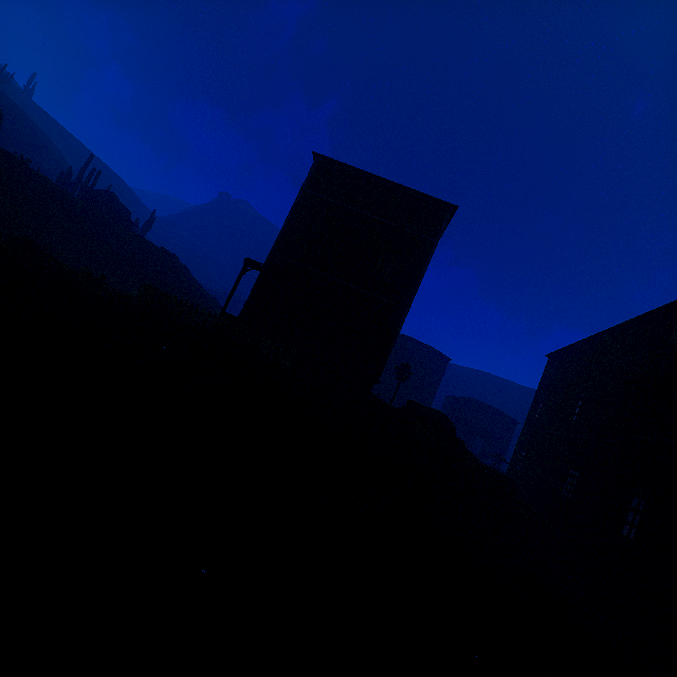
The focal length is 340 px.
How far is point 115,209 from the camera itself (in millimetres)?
34688

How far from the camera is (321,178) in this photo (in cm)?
1881

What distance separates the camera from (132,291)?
85.7 feet

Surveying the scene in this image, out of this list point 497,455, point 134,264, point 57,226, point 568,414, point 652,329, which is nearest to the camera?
point 652,329

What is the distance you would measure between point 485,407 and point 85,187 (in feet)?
180

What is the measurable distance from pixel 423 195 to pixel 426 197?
25 cm

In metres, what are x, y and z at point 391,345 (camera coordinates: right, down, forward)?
(2.73, 0.35, 17.31)

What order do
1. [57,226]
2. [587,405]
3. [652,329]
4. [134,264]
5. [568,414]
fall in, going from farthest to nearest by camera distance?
1. [134,264]
2. [57,226]
3. [568,414]
4. [587,405]
5. [652,329]

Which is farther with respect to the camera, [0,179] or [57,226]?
[57,226]

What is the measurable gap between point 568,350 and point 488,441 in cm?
2422

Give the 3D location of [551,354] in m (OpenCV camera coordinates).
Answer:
(16.66, 1.28, 26.45)

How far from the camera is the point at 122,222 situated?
3534 cm

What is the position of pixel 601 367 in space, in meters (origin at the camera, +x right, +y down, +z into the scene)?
(14.04, 1.55, 18.08)

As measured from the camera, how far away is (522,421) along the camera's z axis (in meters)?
76.2

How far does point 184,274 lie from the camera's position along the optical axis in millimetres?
35062

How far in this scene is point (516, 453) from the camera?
25375 millimetres

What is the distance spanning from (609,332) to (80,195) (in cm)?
4531

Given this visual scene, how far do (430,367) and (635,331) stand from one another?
95.7ft

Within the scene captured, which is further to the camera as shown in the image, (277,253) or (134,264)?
(134,264)

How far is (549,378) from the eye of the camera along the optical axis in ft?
82.0

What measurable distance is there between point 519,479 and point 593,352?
31.4 feet

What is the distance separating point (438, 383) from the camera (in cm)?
4506
